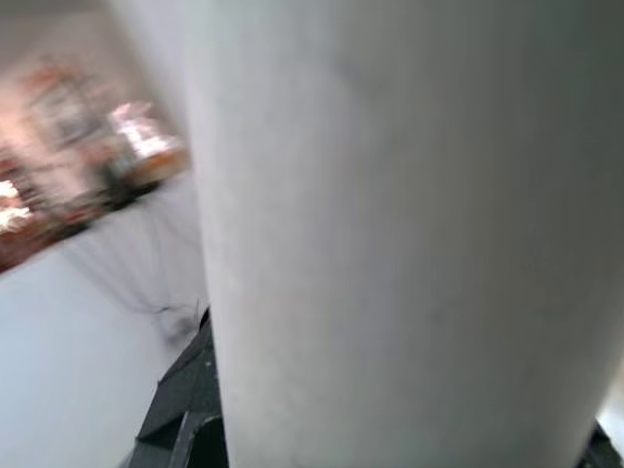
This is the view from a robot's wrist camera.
Query: How far away from the viewer does the spot at pixel (229, 109) sit?
Result: The camera is 1.8 inches from the spot at pixel (229, 109).
Query: Camera distance of the spot at pixel (415, 157)?
Result: The camera is 1.6 inches from the spot at pixel (415, 157).
Query: What's the camera depth reading for the spot at pixel (570, 162)?
Result: I'd say 1.6 inches.
Query: Can you tell how far the spot at pixel (616, 323) is from the camera?
Result: 2.0 inches or so.
Query: Tell me how far into the scene the spot at pixel (306, 356) sits, measured from the camera.
Result: The depth is 2.0 inches.
Query: Compute the depth of the spot at pixel (266, 336) in camera coordinates.
Result: Close to 2.1 inches.
Query: What is the distance between the camera and the spot at pixel (547, 86)?
Result: 1.5 inches or so.
Query: Please estimate how far the spot at pixel (266, 336) lies from the spot at pixel (547, 86).
Result: Straight line: 1.5 inches.
